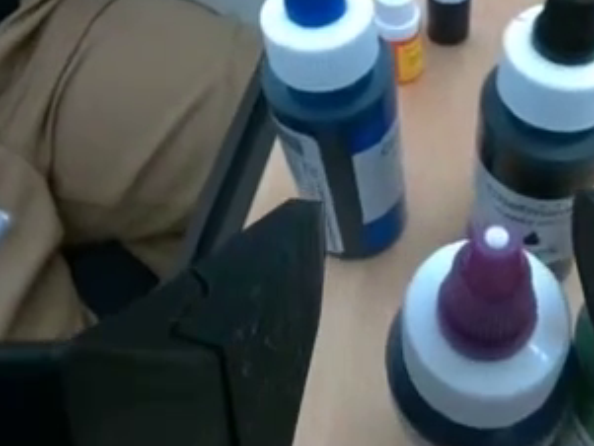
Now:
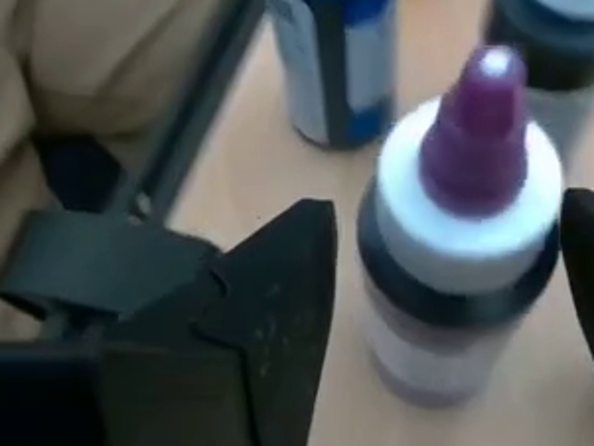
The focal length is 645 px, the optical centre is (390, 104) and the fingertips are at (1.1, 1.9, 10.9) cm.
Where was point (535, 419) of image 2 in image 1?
out of view
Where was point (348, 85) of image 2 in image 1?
[359, 207]
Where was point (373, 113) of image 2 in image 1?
[386, 218]
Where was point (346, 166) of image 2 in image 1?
[364, 271]
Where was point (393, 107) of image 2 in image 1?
[403, 210]
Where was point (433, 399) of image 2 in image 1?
out of view
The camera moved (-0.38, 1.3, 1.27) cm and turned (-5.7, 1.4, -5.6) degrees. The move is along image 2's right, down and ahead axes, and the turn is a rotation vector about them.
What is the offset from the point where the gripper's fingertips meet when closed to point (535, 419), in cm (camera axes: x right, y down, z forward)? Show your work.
In image 1: out of view, so can't triangulate
Depth ≈ 16.0 cm
Right of the camera = (x − centre x) × depth / focal length = (535 − 390) × 16.0 / 645 = 3.6 cm
Down from the camera = (y − centre y) × depth / focal length = (419 − 104) × 16.0 / 645 = 7.8 cm
From the fingertips = (right, down, depth) − fingertips = (3.6, 7.8, 16.0) − (1.1, 1.9, 10.9) = (2.5, 5.9, 5.1) cm
Would closing now pinch that exact spot? no
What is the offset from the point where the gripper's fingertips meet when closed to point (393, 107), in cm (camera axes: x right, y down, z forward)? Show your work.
In image 1: (403, 210)
Lens distortion: small
Without the rotation = (403, 210) rotated by (5.7, -1.4, 5.6) degrees = (380, 145)
Disparity in y = 145 − 107 = 38 px
Pixels from centre = 145 − 104 = 41 px
Depth = (focal length × move down − pixels from centre × move ahead) / disparity = (645 × 1.3 − 41 × 1.27) / 38 = (838.5 − 52.07) / 38 = 786.43 / 38 = 20.7 cm
Right of the camera = (x − centre x) × depth / focal length = (393 − 390) × 20.7 / 645 = 0.1 cm
Down from the camera = (y − centre y) × depth / focal length = (107 − 104) × 20.7 / 645 = 0.1 cm
From the fingertips = (right, down, depth) − fingertips = (0.1, 0.1, 20.7) − (1.1, 1.9, 10.9) = (-1.0, -1.8, 9.8) cm
Would closing now pinch that exact spot? no
